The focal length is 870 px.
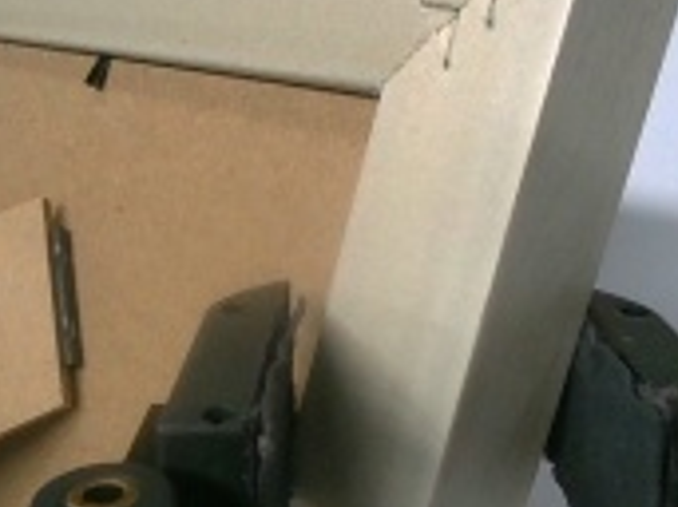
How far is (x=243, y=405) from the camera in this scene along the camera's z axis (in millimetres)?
74

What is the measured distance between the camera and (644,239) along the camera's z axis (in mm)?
216

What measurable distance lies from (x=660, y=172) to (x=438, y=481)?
6.63 inches

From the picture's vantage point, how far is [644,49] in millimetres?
86

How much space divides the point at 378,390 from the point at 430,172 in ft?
0.08

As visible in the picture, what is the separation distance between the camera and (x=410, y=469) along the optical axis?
0.09 meters

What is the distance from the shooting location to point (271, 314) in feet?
0.30

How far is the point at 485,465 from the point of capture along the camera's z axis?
0.09 m

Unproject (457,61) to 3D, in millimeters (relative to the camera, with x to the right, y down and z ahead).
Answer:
(12, -19, 88)

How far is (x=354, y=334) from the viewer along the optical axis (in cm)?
9.4

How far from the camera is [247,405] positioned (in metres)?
0.07

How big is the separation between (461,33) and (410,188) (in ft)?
0.05

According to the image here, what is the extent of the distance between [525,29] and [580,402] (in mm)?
38

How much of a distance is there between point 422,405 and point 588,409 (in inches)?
0.67

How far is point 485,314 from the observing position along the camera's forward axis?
0.08 meters

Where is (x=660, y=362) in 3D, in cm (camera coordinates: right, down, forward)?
(3.0, 1.0, 8.1)

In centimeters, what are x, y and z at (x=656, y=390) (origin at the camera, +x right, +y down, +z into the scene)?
(2.8, 1.2, 7.6)
